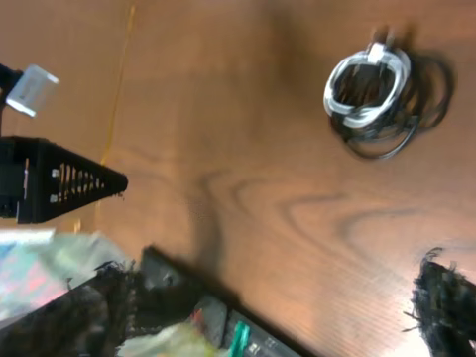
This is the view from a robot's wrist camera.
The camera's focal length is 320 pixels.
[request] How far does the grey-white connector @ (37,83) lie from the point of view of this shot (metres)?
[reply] 0.274 metres
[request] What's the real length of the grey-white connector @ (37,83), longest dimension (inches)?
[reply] 1.6 inches
